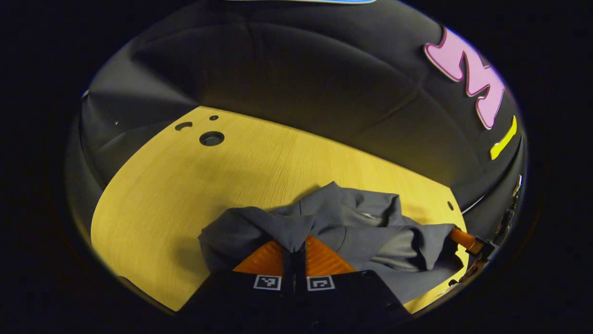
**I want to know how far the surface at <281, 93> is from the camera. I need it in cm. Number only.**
29.1

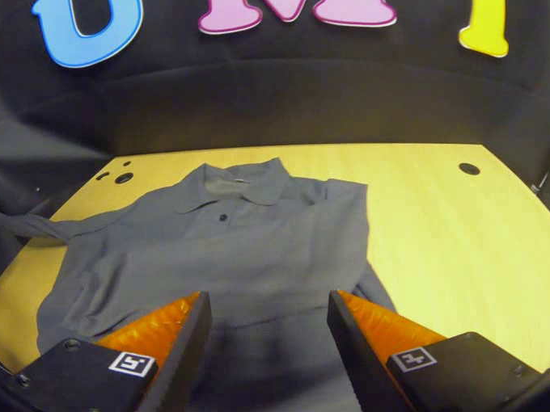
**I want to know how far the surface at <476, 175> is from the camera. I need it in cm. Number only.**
44.3

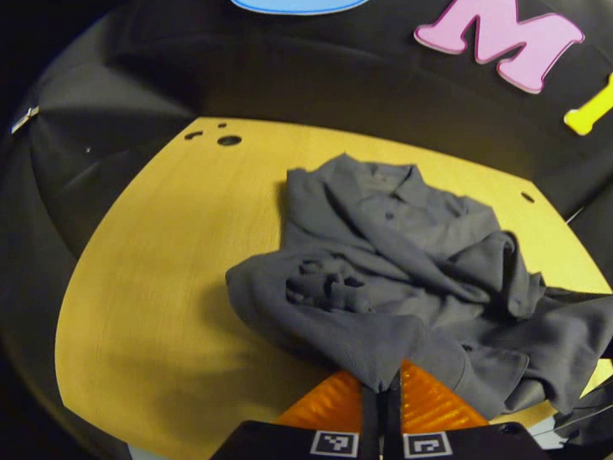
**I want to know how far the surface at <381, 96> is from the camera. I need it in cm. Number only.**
54.3

